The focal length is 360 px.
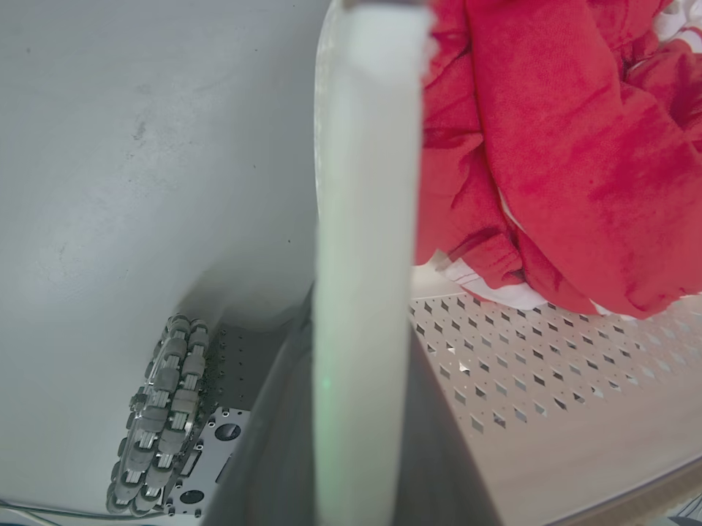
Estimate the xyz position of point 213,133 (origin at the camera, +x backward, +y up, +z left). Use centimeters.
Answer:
(-39.7, 14.5, 15.3)

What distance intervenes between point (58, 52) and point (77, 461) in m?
0.549

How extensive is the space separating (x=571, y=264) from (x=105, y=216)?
18.09 inches

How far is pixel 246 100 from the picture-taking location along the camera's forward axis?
1.277 ft

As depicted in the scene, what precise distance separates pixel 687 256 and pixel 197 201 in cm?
44.3

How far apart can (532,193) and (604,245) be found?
0.056 m

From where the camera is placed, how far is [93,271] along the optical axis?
429mm

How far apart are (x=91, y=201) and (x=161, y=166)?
8.7cm

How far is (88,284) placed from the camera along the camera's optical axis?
0.434m

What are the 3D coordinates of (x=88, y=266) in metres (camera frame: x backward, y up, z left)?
(-0.425, -0.004, 0.310)

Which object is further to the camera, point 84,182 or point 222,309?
point 222,309

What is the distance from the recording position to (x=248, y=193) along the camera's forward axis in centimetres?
43.8

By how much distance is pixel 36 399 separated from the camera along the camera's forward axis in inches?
18.85

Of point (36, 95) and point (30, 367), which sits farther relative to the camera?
point (30, 367)

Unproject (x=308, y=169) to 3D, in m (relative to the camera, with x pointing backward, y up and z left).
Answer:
(-0.440, 0.115, 0.052)

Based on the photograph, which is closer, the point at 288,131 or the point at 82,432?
the point at 288,131

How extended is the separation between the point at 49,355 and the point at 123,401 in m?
0.111

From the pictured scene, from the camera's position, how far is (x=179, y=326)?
0.435 meters

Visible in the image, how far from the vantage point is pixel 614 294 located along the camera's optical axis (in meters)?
0.214

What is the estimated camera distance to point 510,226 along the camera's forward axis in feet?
0.732

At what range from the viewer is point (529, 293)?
0.240 m
